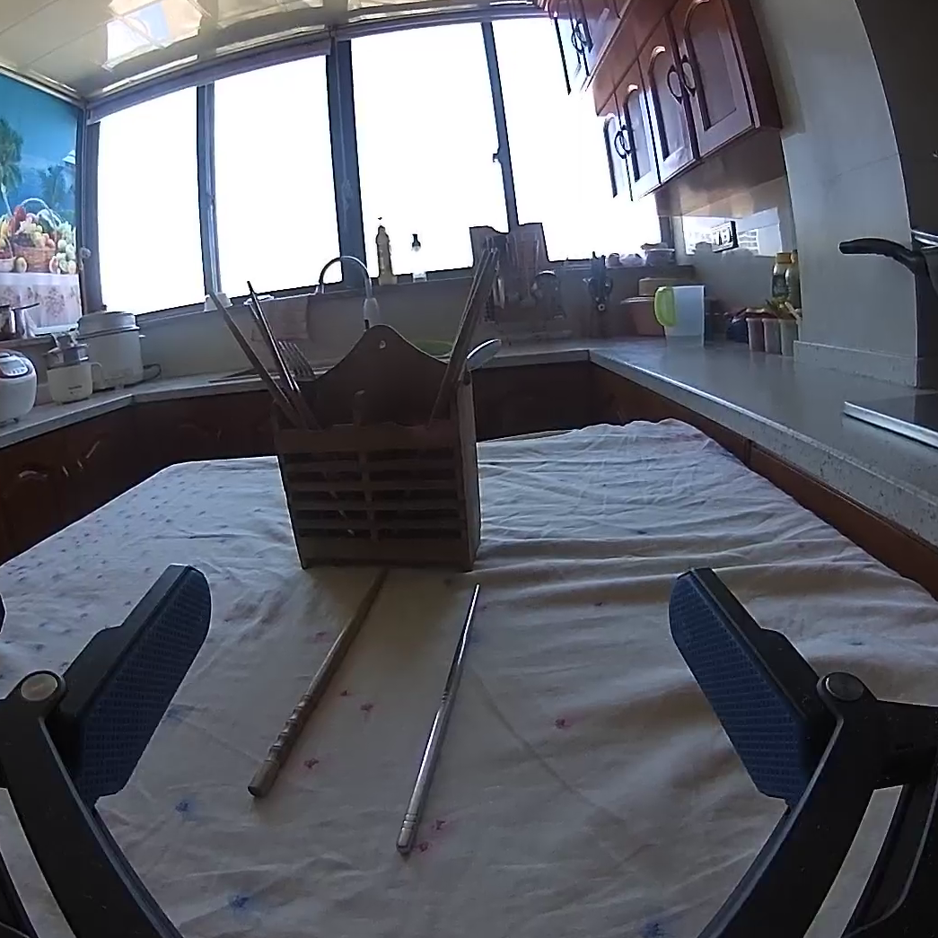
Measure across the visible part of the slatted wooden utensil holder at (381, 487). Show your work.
Physical span ~ 19.3 cm
Edges: (367, 330), (383, 565)
Span in pixels = sqrt((383 - 367)**2 + (565 - 330)**2) = 236 px
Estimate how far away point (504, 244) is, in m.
1.799
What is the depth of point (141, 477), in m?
1.639
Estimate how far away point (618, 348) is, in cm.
144.2
